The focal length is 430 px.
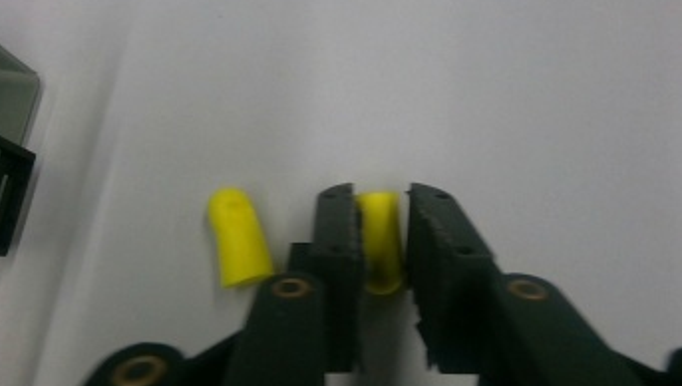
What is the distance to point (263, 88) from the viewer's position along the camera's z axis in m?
0.126

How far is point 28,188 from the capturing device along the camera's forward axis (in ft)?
0.386

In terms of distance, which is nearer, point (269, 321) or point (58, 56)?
point (269, 321)

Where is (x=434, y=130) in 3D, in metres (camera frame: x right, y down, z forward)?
(0.027, -0.018, 0.123)

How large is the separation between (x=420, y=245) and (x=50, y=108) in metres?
0.112

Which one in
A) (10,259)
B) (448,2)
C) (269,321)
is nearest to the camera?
(269,321)

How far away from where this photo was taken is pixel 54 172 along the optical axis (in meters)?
0.119

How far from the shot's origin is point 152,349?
0.059m

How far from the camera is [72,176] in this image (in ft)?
0.391

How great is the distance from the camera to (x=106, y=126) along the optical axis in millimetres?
123

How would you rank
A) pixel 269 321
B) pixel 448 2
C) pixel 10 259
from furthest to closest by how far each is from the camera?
1. pixel 448 2
2. pixel 10 259
3. pixel 269 321

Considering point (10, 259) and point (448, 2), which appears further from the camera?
point (448, 2)

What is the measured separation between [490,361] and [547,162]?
72 mm

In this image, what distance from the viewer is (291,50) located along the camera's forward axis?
0.129 m

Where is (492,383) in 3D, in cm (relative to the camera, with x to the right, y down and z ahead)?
(2.4, 3.0, 6.8)

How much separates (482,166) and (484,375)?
6.4 cm

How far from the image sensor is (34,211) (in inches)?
4.57

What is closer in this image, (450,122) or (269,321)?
(269,321)

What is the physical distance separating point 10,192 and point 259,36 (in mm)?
77

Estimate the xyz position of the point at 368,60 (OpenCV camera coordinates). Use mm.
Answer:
(8, -39, 128)

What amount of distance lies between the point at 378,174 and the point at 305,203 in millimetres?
22

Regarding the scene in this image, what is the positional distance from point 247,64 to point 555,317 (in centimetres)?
10.4

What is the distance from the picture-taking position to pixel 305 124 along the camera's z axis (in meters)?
0.123
